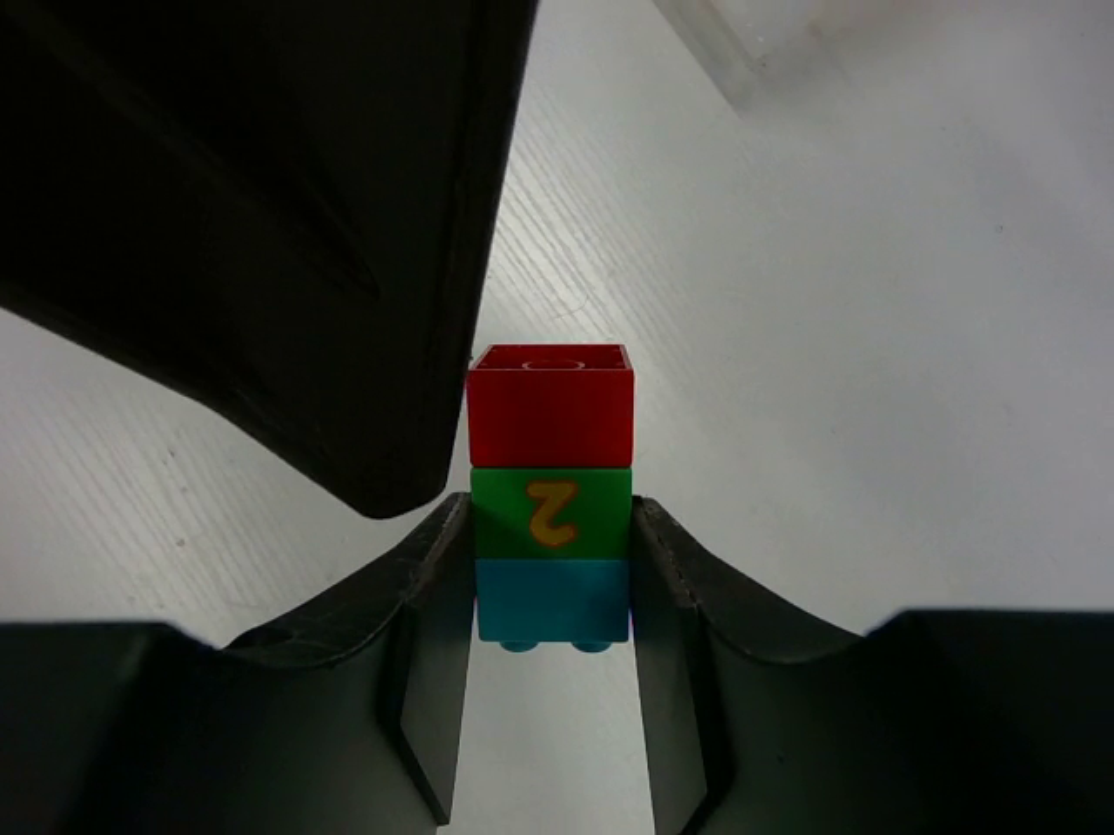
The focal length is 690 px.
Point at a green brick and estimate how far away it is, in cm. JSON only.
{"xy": [589, 526], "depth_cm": 13.5}
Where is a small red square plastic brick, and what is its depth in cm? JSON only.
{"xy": [547, 404], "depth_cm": 13.0}
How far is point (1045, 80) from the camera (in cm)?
32.7
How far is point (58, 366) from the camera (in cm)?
27.2
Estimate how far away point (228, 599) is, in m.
0.26
